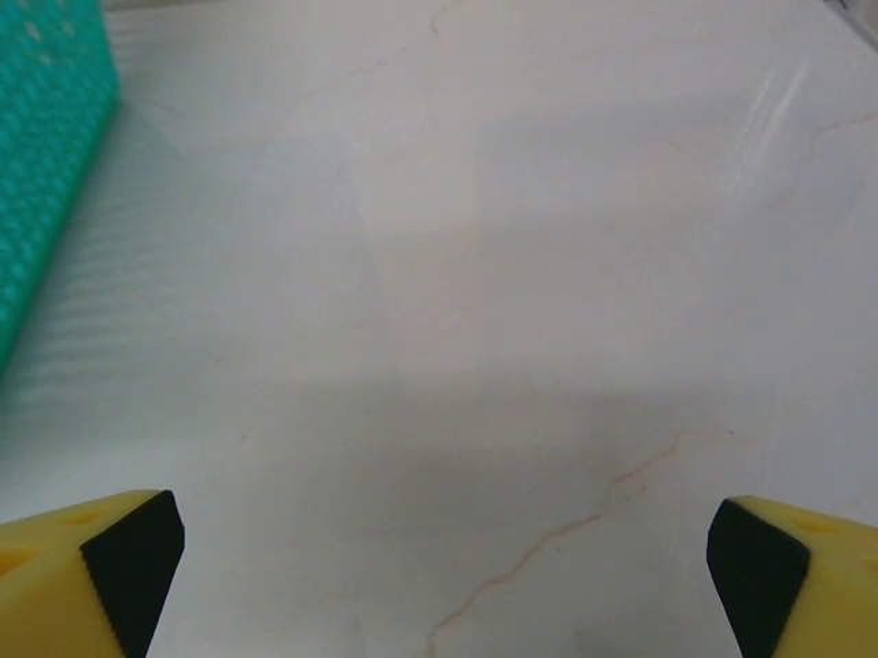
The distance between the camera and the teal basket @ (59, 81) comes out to 0.237 m.
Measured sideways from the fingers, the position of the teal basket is 0.170 m left.
